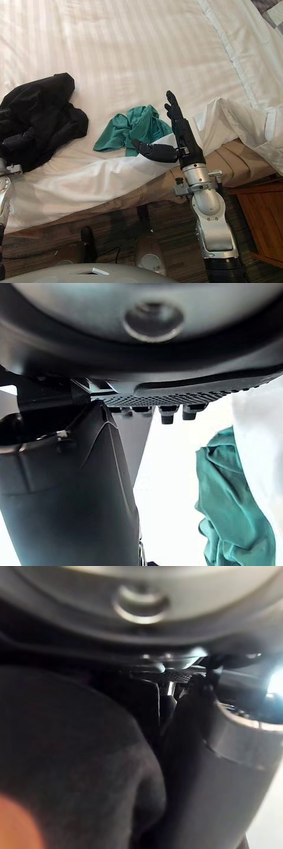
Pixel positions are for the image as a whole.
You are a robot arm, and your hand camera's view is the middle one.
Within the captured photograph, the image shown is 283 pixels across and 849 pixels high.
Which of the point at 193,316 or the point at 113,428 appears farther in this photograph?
the point at 113,428

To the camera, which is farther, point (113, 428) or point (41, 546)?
point (113, 428)

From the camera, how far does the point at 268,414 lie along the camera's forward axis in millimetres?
125

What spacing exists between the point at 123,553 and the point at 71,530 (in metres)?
0.029

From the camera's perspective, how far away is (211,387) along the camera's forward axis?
0.233ft

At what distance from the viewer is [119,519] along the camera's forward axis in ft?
0.229

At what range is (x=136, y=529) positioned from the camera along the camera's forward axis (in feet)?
0.276

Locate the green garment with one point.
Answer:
(233, 518)

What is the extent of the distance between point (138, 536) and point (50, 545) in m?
0.048

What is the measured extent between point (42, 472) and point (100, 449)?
2.0cm

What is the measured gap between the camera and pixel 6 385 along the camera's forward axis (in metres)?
0.063

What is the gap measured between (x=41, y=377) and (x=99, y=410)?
0.88 inches

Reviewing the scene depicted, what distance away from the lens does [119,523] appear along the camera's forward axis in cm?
6.9

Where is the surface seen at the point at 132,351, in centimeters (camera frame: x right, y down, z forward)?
(-0.3, -2.1, 5.2)

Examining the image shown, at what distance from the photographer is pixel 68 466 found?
0.169ft

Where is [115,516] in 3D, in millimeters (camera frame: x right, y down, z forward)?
(-10, 35, 67)

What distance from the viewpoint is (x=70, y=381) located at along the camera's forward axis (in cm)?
6.2
